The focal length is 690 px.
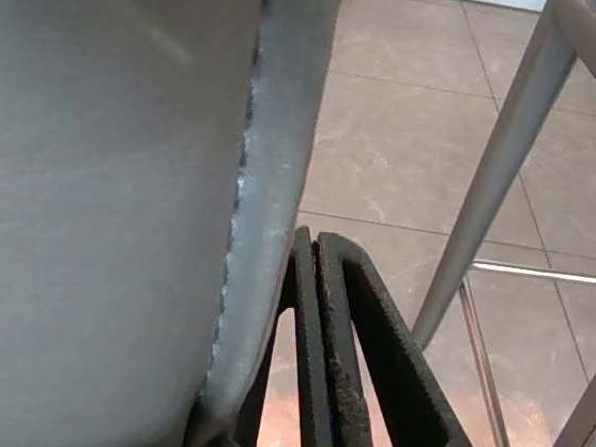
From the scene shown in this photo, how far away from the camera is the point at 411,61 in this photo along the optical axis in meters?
1.934

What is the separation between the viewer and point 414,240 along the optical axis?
4.297ft

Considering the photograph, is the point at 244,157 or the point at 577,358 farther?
the point at 577,358

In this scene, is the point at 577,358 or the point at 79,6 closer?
the point at 79,6

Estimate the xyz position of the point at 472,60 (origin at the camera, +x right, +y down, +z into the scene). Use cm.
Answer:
(48.5, -45.0, 199.4)

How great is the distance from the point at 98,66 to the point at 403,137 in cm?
158.0

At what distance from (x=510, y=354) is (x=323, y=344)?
3.570 feet

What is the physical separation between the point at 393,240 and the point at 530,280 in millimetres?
257

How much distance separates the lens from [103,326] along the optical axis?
6.7cm

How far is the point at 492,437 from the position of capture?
0.963 m

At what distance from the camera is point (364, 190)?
1409mm

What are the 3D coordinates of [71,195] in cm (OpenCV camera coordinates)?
(-2.0, -0.2, 5.9)

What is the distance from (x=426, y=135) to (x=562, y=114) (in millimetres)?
422

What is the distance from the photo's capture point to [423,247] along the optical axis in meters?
1.296

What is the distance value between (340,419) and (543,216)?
4.777 ft

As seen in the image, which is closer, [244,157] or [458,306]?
[244,157]

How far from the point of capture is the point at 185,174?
0.205 ft

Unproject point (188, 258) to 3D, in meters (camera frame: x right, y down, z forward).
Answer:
(-0.011, 0.004, 0.068)

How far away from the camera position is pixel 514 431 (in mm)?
988

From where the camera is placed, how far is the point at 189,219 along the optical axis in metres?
0.065
